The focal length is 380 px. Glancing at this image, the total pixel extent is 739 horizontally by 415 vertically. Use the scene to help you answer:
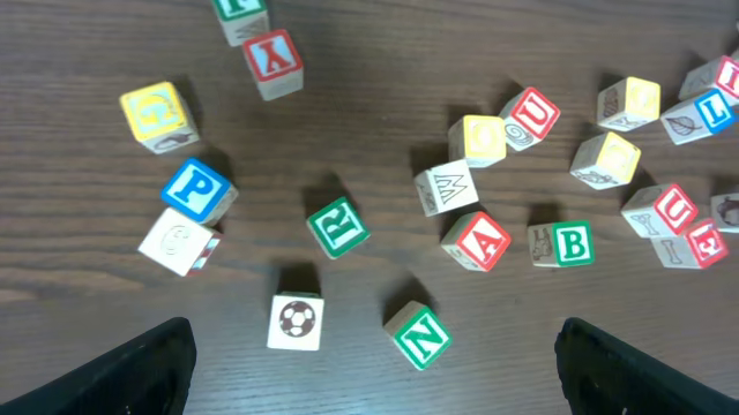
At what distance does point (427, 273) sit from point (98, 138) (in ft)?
0.782

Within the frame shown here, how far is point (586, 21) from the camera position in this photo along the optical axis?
0.322 meters

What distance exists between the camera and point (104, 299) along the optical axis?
23.1 cm

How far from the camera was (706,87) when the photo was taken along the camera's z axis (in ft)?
1.000

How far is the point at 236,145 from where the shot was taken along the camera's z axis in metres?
0.257

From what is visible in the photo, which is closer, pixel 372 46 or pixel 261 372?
pixel 261 372

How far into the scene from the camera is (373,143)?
0.274 m

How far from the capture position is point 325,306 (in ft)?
0.833

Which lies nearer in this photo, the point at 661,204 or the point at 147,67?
the point at 147,67

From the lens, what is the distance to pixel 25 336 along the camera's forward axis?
221mm

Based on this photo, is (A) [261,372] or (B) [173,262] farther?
(A) [261,372]

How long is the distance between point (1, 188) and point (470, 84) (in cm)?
32.3

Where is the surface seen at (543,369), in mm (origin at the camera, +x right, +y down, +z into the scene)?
(126, 120, 276)

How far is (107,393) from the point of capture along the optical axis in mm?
70

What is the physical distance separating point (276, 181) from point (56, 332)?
16.0 centimetres

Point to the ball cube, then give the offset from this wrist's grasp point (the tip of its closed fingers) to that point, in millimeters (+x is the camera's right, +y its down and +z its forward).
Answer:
[298,321], offset (-43, 33, 125)

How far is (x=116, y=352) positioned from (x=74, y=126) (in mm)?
232

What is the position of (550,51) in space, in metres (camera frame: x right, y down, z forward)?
(0.148, -0.131, 0.311)
